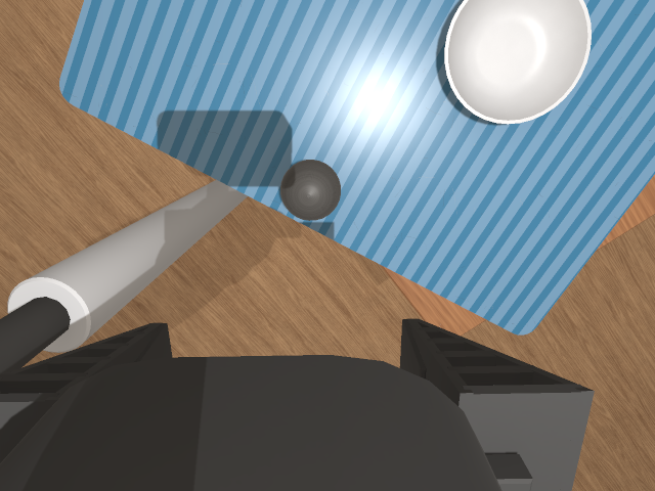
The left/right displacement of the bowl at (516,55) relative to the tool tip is 7 in to the right.
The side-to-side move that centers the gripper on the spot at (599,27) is 10 in to the right.
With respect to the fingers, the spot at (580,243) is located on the right.
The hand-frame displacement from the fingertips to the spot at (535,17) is 8 in to the right, 5 in up and 12 in forward.
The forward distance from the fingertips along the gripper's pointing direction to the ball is 10 in.
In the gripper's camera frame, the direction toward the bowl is up.
